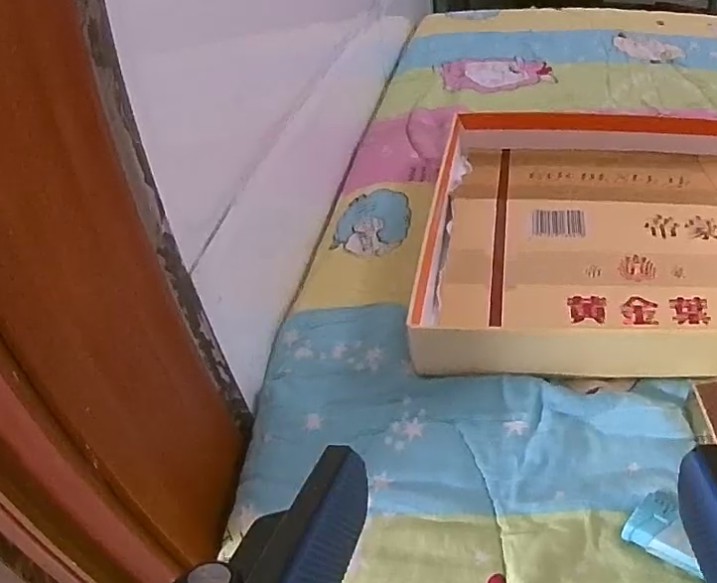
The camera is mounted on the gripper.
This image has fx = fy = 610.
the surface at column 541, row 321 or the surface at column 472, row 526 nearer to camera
The surface at column 472, row 526
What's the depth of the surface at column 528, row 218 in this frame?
About 14.0 in
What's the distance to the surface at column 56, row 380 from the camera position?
About 7.1 in
